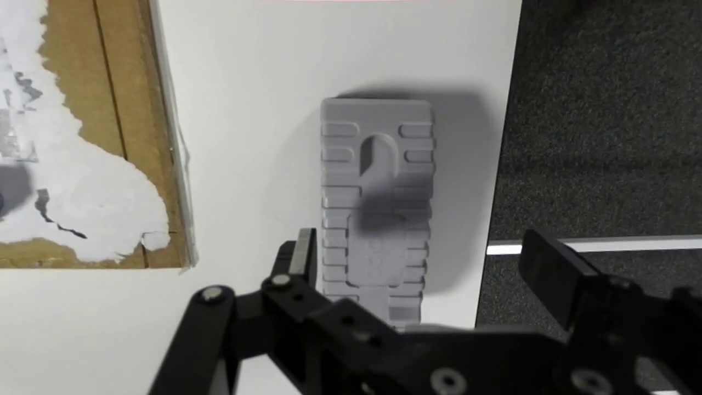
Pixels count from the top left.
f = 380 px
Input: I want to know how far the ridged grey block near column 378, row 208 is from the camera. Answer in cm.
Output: 17.7
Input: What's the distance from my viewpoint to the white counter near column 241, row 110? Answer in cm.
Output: 21.4
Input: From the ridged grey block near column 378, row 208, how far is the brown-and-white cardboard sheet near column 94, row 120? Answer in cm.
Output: 16.8
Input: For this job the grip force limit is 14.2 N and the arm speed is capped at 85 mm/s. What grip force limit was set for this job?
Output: The grip force limit is 14.2 N.
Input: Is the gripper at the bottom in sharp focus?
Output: No, the black gripper parts look somewhat blurry.
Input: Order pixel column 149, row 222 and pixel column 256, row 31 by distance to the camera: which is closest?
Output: pixel column 256, row 31
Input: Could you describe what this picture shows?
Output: A black gripper is held over a white surface where a ridged grey block lies beside a piece of brown cardboard with torn white paper on it.
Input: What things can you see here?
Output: I can see a ridged grey block, a piece of brown cardboard with torn white paper, a white surface, a dark textured area and black gripper fingers.
